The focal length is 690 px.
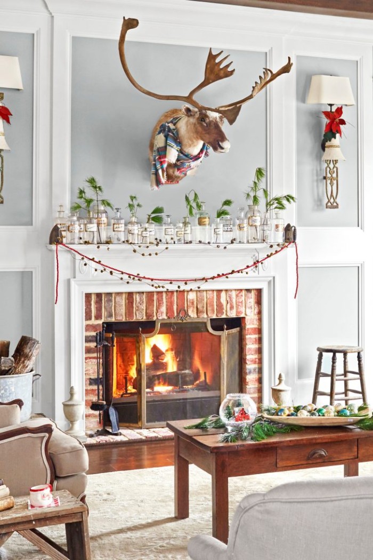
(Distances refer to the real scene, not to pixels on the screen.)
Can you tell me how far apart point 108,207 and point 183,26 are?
1.50 meters

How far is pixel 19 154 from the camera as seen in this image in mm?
4922

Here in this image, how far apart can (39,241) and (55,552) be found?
2.73 metres

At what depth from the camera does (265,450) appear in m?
3.10

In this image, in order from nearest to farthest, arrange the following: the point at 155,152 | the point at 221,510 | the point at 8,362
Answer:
the point at 221,510, the point at 8,362, the point at 155,152

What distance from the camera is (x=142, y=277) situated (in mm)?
5090

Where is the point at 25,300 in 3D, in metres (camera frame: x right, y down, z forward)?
(-1.16, 0.14, 4.94)

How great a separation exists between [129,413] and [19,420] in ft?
7.29

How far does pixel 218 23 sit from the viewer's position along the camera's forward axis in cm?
527

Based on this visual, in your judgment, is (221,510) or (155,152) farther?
(155,152)

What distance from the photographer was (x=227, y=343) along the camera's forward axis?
5.50 m

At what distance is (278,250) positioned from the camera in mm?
5359

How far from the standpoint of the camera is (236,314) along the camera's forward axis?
5.43 meters

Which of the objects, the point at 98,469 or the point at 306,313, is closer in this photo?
the point at 98,469

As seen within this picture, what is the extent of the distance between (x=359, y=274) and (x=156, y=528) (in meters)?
3.15

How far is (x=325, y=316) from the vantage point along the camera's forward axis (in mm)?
5668

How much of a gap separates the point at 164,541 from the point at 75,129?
9.89ft

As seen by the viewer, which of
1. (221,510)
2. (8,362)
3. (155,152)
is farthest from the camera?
(155,152)

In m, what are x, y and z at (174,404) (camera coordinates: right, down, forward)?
(-0.10, 0.98, 5.43)

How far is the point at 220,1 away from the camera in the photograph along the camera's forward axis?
516cm

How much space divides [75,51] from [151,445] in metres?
2.91

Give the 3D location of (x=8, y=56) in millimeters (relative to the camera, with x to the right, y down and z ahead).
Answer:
(-1245, -1558, 4789)

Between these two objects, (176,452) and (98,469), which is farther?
(98,469)
